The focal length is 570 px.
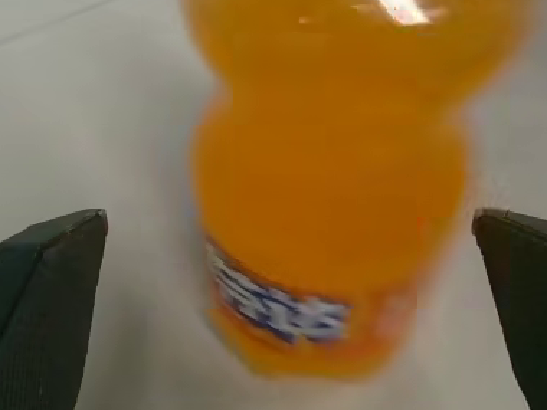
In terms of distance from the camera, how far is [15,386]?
0.208 ft

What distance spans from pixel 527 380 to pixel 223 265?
0.208ft

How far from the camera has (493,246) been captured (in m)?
0.099

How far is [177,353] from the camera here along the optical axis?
15.9 centimetres

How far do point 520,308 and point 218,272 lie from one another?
0.067 m

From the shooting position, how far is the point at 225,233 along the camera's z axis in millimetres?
123

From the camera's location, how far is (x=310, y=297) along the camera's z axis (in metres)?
0.117

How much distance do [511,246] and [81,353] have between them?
2.71 inches

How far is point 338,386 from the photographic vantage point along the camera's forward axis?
0.516 ft

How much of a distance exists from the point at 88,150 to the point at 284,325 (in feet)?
0.386

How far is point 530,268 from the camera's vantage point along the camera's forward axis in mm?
87

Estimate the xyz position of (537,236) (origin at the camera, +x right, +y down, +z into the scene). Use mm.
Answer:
(38, 5, 86)

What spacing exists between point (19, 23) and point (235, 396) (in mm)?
219

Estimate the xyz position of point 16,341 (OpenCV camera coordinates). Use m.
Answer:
(-0.030, 0.016, 0.064)

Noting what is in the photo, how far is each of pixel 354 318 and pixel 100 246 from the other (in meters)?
0.058

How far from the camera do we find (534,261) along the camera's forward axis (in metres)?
0.086

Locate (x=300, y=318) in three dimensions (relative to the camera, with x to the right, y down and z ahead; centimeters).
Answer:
(0.6, 2.5, 12.5)

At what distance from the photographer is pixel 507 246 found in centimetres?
9.4
